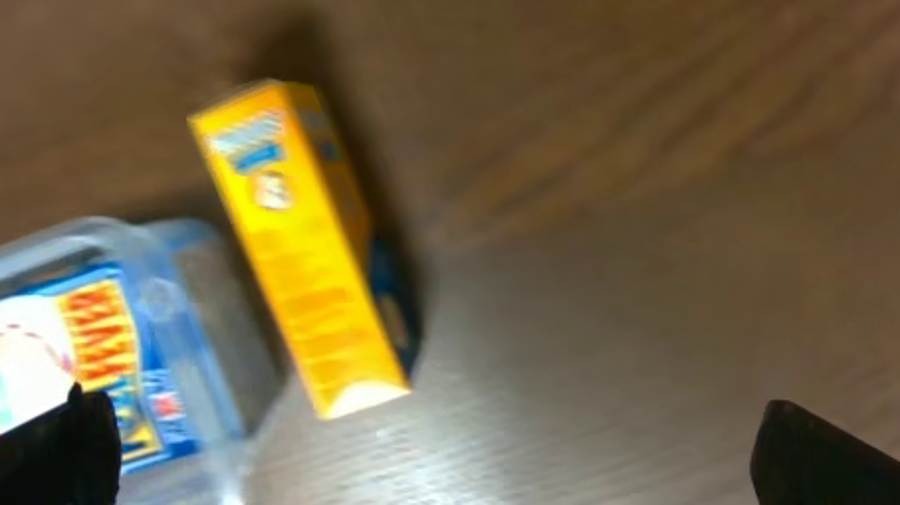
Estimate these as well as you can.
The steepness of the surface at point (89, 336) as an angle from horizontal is 0°.
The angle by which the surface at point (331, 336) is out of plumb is 89°.
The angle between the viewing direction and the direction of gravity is 11°.
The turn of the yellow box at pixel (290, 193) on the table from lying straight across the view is 68°.
